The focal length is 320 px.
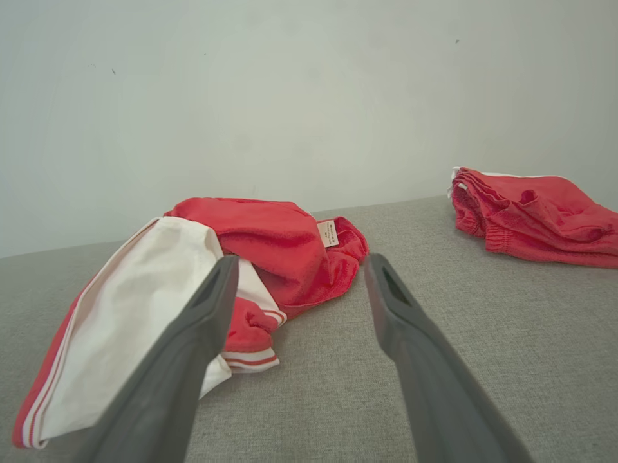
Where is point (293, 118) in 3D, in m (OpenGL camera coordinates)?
(-0.028, 0.200, -0.572)

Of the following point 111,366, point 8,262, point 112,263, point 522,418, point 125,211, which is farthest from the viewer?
point 125,211

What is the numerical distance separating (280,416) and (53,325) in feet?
0.836

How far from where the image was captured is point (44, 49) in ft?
1.755

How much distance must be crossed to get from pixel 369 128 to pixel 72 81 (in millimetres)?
525

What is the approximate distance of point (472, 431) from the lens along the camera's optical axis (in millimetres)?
55

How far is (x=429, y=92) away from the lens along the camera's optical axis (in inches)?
21.65

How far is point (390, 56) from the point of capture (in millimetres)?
529

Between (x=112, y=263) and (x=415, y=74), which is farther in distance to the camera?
(x=415, y=74)

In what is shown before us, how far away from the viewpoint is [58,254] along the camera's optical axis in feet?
1.530

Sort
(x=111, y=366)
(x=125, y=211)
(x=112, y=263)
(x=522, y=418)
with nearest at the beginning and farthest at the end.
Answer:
(x=522, y=418) < (x=111, y=366) < (x=112, y=263) < (x=125, y=211)

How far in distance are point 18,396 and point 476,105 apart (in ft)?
2.314

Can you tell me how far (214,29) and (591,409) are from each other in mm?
637

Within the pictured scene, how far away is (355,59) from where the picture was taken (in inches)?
20.98

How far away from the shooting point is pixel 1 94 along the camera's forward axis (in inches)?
22.17

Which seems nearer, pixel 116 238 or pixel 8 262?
pixel 8 262

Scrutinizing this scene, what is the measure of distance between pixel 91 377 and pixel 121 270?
73 millimetres

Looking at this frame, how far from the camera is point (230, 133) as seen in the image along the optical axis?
1.916 feet

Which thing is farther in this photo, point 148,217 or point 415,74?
point 148,217

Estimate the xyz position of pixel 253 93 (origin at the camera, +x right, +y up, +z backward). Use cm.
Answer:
(-9.5, 23.7, -55.7)

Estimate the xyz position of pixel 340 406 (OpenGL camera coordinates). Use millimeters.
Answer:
(19, -110, -189)

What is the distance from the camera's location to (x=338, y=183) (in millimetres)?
618
